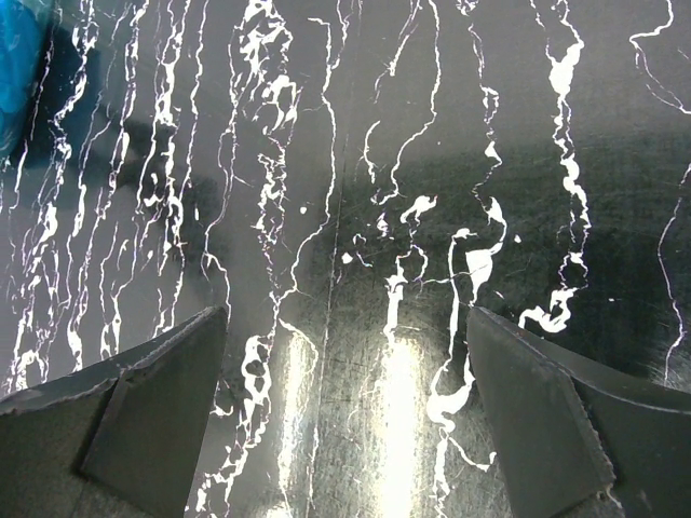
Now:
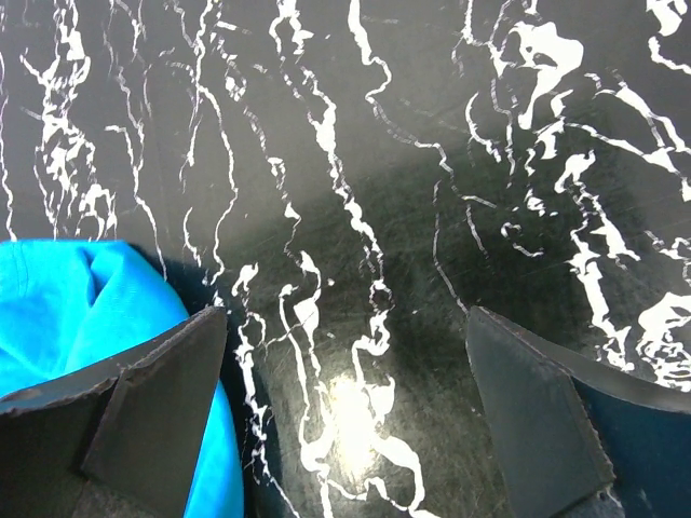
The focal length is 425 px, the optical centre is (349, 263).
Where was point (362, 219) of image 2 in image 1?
[576, 181]
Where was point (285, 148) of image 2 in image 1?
[506, 80]
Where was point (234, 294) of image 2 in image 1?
[403, 221]
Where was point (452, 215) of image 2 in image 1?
out of view
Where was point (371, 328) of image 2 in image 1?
[551, 302]
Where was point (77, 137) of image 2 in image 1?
[277, 23]
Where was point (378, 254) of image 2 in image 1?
[586, 224]
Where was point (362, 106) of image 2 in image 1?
[620, 50]
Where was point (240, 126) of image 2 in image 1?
[458, 45]
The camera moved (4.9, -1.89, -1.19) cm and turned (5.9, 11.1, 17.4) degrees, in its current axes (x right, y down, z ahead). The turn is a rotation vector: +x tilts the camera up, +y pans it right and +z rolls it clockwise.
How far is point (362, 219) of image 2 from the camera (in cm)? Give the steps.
Match in image 1: (576, 181)
Lens distortion: small
Without the rotation = (576, 181) rotated by (-5.9, -11.1, -17.4) degrees = (452, 183)
Disparity in x = 452 - 362 = 90 px
Pixels from centre = 452 - 349 = 103 px
Depth = (focal length * move right - pixels from centre * move ahead) / disparity = (425 * 4.9 - 103 * (-1.19)) / 90 = (2082.5 - (-122.57)) / 90 = 2205.07 / 90 = 24.5 cm
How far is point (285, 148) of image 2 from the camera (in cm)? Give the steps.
Match in image 1: (506, 80)
Lens distortion: small
Without the rotation = (506, 80) rotated by (-5.9, -11.1, -17.4) degrees = (365, 112)
Disparity in x = 365 - 285 = 80 px
Pixels from centre = 365 - 349 = 16 px
Depth = (focal length * move right - pixels from centre * move ahead) / disparity = (425 * 4.9 - 16 * (-1.19)) / 80 = (2082.5 - (-19.04)) / 80 = 2101.54 / 80 = 26.3 cm
